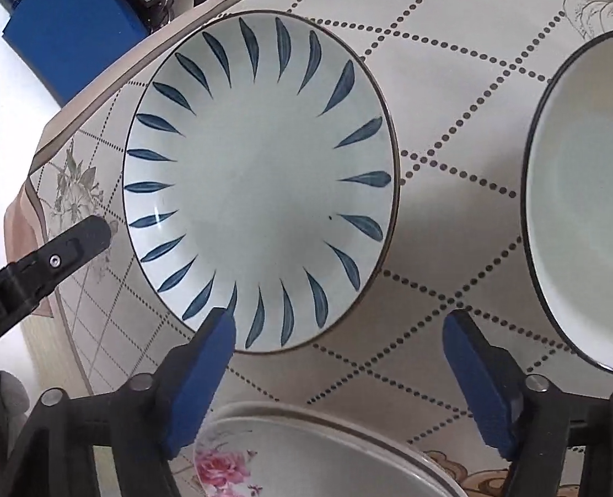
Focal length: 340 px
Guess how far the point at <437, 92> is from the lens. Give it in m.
0.135 metres
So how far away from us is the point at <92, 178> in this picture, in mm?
280 millimetres
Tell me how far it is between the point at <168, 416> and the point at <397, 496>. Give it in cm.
15.7 centimetres
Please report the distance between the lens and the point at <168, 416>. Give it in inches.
2.7 inches
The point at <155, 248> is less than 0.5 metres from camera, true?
yes
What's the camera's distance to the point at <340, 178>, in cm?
16.1 centimetres
